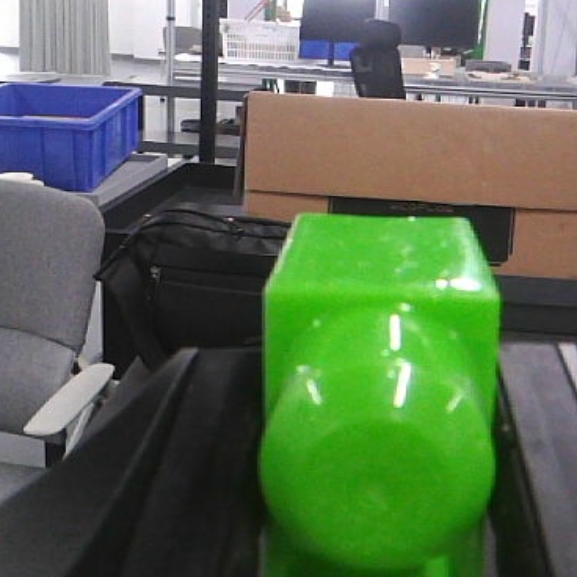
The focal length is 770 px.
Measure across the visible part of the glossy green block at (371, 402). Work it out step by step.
Physical size ~ 2.7 cm
Edges: (264, 399), (496, 406)
Size in pixels = sqrt((496 - 264)**2 + (406 - 399)**2) = 232 px
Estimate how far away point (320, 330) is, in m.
0.090
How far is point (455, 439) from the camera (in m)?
0.081
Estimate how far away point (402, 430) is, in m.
0.080
